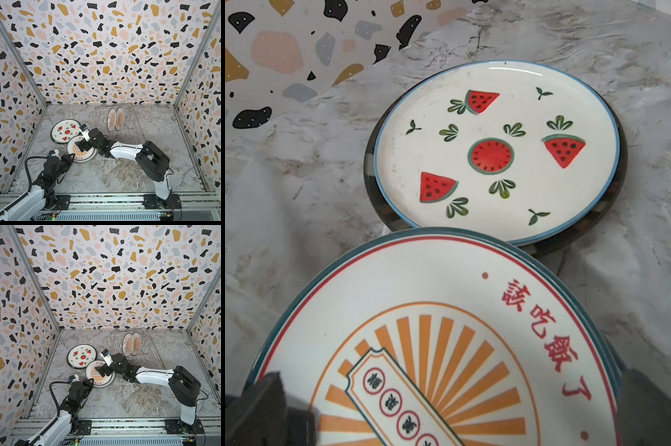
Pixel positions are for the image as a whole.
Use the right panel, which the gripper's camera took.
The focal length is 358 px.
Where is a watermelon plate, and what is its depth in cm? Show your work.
Position in the image: (496, 151)
Endpoints: (468, 156), (514, 156)
Apparent size = 514 − 468 = 46 px
True size ≈ 4.0 cm
Depth = focal length × true size / apparent size = 358 × 4.0 / 46 = 31.1 cm
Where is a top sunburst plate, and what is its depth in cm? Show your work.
Position in the image: (448, 311)
Endpoints: (252, 368), (621, 368)
Apparent size = 621 − 252 = 369 px
True size ≈ 18.4 cm
Depth = focal length × true size / apparent size = 358 × 18.4 / 369 = 17.9 cm
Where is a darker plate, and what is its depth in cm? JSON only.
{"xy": [612, 193], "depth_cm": 26.3}
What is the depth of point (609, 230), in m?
0.277
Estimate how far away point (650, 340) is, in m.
0.227
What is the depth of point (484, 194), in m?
0.290
